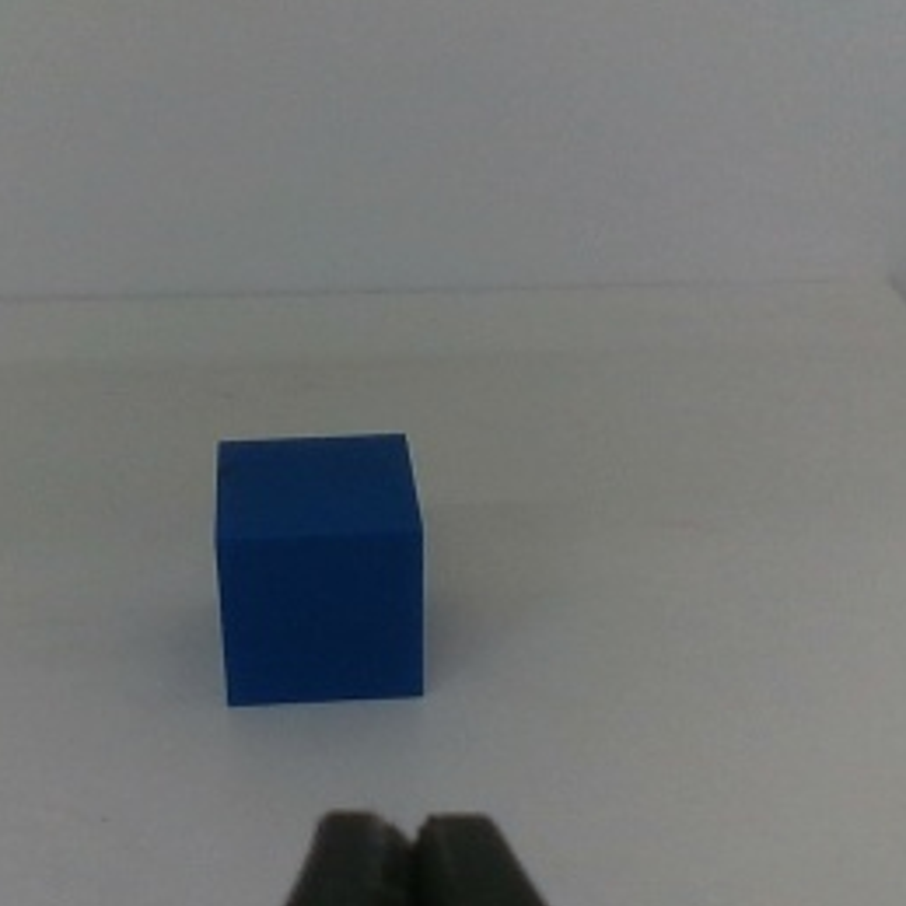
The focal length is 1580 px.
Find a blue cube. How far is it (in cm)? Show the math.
Position in the image: (320, 575)
Opposite edges: (314, 440), (325, 702)
Span in the image = √((325 − 314)² + (702 − 440)²) = 262 px
Physical span ≈ 6.8 cm
Distance = focal length × physical span / span in the image = 1580 × 6.8 / 262 = 41.0 cm
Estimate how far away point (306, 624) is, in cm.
39.1
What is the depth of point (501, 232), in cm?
64.6
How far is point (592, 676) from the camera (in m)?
0.412
